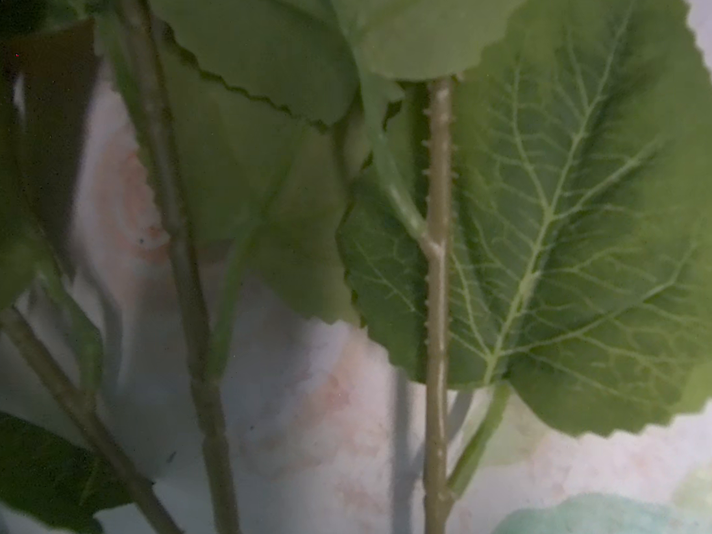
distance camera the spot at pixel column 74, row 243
Maybe 4.9 inches.
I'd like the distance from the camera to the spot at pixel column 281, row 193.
It's about 3.7 inches away.
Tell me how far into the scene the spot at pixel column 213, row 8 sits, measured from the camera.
The spot at pixel column 213, row 8 sits about 3.4 inches away.
